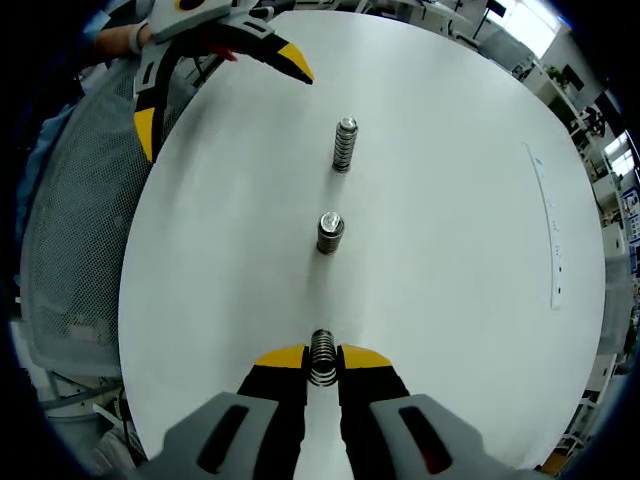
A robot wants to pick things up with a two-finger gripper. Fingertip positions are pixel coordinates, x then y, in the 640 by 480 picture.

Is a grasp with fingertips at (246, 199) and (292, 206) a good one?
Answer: No

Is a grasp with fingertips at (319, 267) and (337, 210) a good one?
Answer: Yes

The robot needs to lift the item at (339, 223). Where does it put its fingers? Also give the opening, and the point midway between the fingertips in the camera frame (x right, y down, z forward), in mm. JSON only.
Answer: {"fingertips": [[302, 233], [356, 242]], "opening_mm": 37, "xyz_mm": [4, -6, 144]}

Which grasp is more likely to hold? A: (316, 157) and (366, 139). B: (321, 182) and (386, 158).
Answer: A

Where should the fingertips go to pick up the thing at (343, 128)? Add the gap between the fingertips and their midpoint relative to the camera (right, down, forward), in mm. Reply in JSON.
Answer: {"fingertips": [[320, 145], [366, 152]], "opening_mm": 38, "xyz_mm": [16, -81, 159]}

